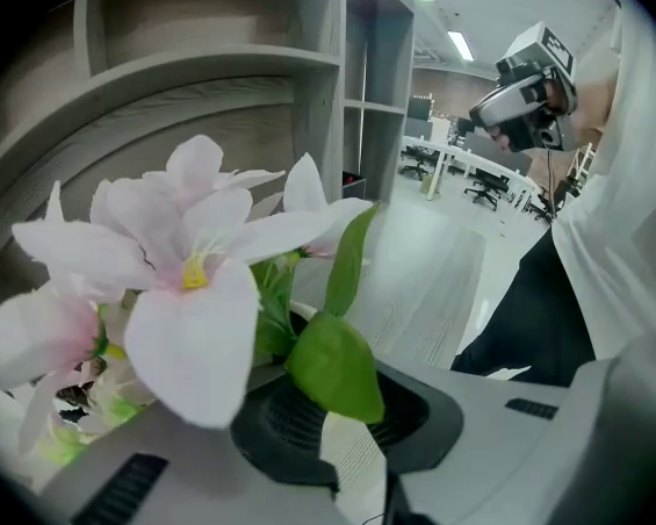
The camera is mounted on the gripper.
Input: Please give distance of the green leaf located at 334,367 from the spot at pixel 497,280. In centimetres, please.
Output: 181.1
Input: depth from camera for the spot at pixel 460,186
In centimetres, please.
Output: 264.0
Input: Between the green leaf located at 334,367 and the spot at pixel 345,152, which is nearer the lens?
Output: green leaf located at 334,367
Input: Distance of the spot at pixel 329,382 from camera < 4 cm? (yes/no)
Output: No
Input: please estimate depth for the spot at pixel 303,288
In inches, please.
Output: 12.3
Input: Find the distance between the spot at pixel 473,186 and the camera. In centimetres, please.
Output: 269.9
